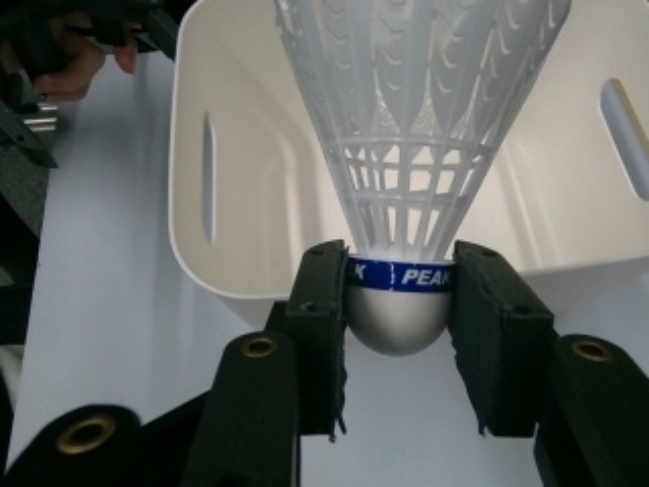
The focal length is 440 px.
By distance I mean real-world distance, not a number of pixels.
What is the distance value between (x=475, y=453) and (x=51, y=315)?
0.312 meters

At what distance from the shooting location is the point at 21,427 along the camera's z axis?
30.2cm

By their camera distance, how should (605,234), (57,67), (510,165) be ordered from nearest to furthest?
(605,234) < (57,67) < (510,165)

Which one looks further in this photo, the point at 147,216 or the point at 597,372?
the point at 147,216

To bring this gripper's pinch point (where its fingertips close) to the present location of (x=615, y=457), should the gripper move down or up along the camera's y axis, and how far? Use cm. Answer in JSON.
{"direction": "down", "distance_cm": 1.7}

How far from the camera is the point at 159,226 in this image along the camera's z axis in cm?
35.7

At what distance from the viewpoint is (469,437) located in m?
0.287

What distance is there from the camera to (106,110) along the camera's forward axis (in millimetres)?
399

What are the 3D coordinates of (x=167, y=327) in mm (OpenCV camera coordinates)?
(-112, 61, 325)

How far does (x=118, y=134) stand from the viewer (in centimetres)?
38.9

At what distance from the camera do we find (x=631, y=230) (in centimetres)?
25.4

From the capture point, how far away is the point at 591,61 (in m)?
0.279

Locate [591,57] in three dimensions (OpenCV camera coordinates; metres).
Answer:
(0.176, -0.123, 0.278)

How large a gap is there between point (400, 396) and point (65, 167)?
0.325 metres

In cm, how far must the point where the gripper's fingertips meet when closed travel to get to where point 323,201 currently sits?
24.4

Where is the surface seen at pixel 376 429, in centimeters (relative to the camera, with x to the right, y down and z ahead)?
(3.5, 12.4, 29.2)

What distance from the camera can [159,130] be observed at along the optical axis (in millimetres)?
391

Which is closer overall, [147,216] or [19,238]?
[147,216]

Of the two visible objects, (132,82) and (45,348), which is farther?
(132,82)

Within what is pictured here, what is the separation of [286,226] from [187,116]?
132 mm

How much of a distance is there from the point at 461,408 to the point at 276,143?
0.241 m

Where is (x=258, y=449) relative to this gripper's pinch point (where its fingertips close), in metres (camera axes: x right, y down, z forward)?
(-0.024, 0.017, -0.061)

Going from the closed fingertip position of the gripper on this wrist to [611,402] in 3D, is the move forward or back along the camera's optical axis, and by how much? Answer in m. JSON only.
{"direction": "back", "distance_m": 0.058}

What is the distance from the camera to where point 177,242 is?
0.187 meters

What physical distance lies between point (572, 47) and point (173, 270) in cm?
32.7

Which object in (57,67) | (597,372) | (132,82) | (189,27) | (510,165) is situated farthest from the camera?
(132,82)

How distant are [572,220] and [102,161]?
1.235 ft
